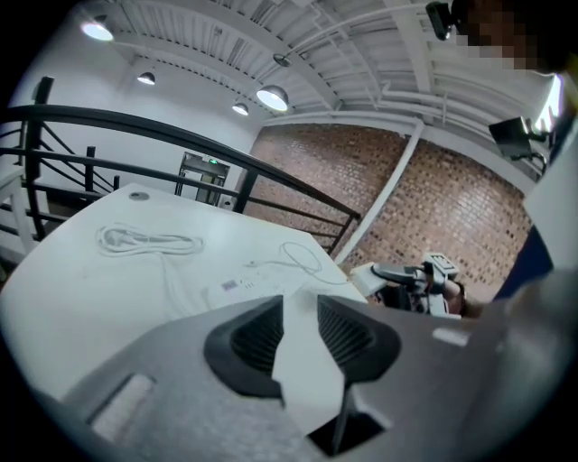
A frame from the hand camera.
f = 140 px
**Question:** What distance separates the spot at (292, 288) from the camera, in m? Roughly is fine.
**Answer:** Close to 0.30 metres.

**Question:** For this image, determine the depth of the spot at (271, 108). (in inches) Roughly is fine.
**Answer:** 145 inches from the camera.

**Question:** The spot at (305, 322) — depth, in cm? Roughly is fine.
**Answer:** Close to 23 centimetres.

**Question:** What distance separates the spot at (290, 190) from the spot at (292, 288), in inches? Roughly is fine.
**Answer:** roughly 105 inches

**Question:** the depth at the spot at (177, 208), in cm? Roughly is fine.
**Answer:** It's about 32 centimetres away.

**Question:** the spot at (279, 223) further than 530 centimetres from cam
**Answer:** Nope

